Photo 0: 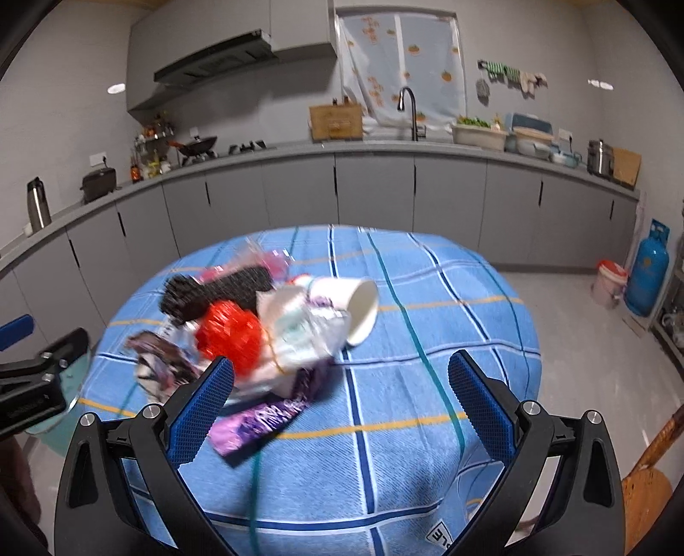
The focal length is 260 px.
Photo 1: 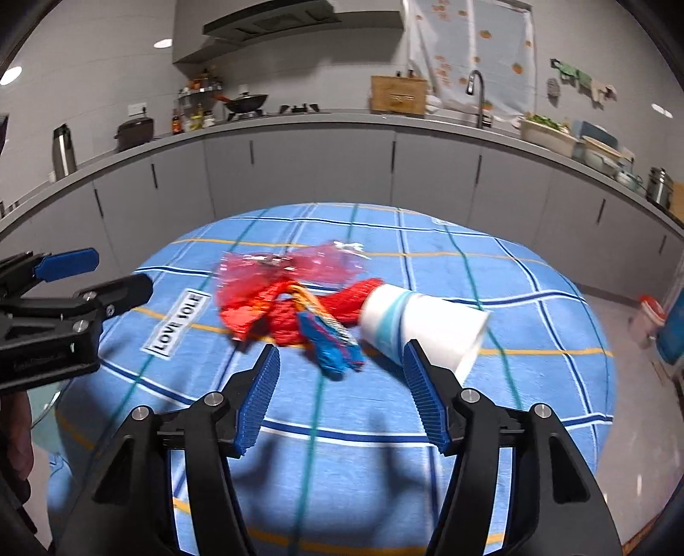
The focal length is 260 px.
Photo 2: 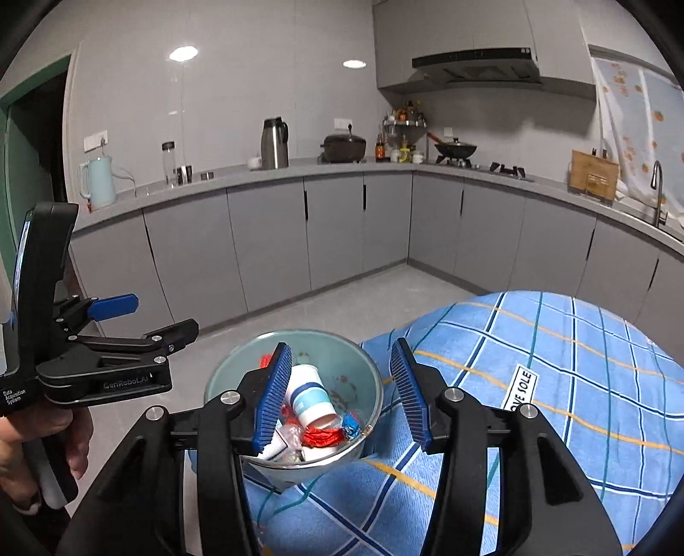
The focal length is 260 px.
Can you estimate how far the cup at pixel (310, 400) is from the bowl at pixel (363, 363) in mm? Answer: ~92mm.
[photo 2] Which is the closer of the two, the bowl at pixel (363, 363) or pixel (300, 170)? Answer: The bowl at pixel (363, 363).
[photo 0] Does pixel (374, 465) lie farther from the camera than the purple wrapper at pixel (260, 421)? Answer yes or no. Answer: No.
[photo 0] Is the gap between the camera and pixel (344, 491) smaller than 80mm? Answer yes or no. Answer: No.
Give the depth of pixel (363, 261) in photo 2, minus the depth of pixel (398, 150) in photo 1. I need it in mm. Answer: 555mm.
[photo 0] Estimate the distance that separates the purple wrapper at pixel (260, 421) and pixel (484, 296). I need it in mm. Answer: ~308mm.
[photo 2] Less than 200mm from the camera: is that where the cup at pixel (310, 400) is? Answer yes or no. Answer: No.
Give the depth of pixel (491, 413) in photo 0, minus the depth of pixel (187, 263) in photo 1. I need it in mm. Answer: -246mm.
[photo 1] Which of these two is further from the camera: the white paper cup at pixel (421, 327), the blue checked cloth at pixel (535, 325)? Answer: The blue checked cloth.
